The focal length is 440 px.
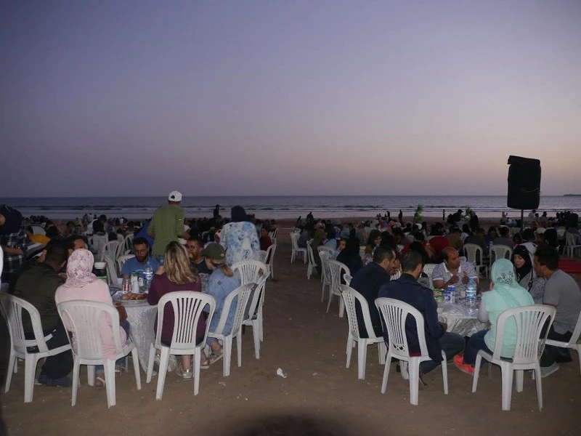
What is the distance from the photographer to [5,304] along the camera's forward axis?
12.0 feet

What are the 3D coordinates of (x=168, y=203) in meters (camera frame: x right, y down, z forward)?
(-1.76, -0.21, 6.34)

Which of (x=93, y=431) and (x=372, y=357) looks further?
(x=372, y=357)

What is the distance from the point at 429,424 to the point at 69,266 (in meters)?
3.10

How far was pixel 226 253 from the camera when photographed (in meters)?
5.84

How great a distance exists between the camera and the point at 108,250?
8.97 metres

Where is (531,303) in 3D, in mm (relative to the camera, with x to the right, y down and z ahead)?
(1976, 698, 3578)

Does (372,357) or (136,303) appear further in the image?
(372,357)

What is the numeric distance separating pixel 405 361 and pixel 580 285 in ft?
21.7

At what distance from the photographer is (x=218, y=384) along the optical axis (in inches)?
159

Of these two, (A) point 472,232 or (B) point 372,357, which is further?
(A) point 472,232

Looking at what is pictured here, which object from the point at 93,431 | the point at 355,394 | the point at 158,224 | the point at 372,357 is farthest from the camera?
the point at 158,224

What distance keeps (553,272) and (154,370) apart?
389 centimetres

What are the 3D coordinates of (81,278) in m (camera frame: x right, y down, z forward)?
(-1.69, 0.49, 3.54)

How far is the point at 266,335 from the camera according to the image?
219 inches

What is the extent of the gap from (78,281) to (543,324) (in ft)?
12.3

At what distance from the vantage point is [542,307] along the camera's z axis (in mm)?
3385

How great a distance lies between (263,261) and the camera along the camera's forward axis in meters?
7.80

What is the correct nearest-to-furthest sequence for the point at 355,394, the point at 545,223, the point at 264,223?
the point at 355,394 < the point at 264,223 < the point at 545,223

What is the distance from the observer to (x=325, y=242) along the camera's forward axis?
8688 millimetres

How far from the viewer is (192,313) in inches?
146

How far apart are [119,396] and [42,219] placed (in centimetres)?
1885

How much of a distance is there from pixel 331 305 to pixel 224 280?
3213 mm
